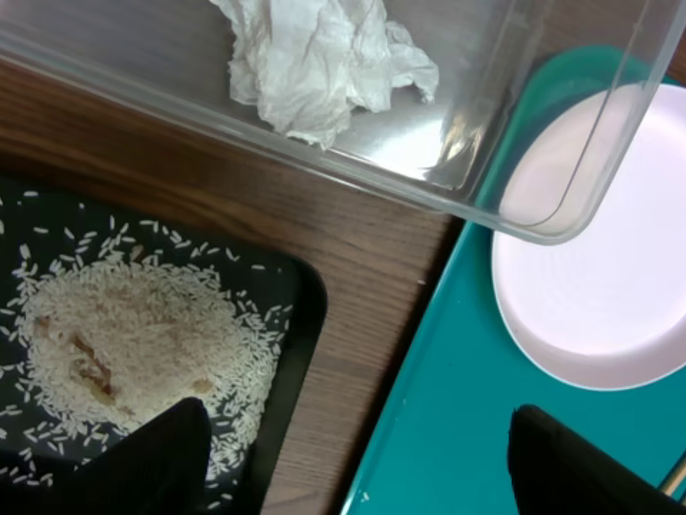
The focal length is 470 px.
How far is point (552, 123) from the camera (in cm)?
25.8
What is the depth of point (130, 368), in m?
0.252
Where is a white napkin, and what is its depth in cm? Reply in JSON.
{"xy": [323, 57], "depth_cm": 20.7}
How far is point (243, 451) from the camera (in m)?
0.279
